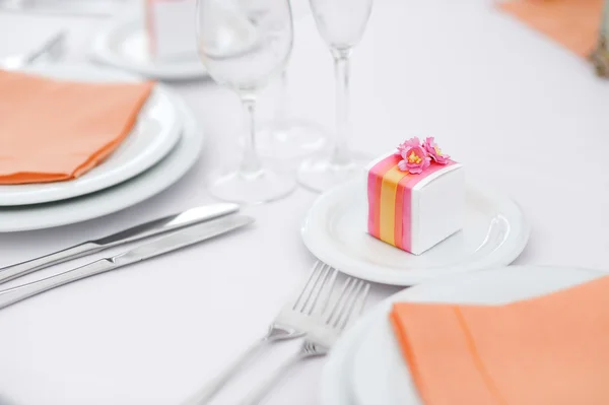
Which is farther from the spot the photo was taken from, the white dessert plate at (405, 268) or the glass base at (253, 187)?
the glass base
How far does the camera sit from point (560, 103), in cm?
110.1 centimeters
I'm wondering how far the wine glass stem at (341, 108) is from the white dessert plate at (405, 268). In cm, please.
19.2 centimeters
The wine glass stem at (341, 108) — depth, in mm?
984 millimeters
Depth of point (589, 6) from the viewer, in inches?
52.8 inches
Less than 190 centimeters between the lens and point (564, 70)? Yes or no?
yes
